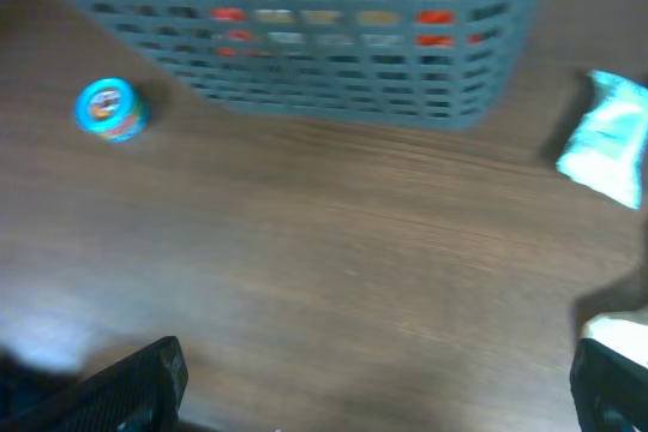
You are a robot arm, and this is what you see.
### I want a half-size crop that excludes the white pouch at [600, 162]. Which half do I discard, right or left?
right

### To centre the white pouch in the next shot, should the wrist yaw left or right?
right

